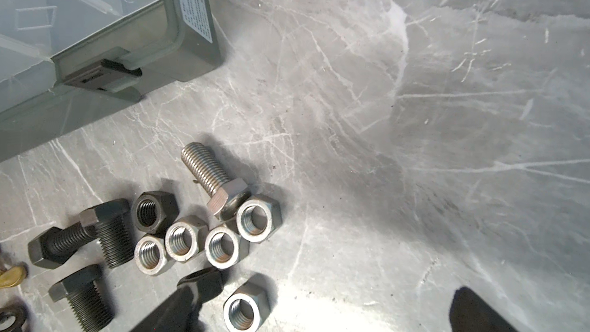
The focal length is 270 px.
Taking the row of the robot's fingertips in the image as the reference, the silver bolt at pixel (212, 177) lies above it.
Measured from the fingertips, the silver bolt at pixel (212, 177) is 0.099 m away.
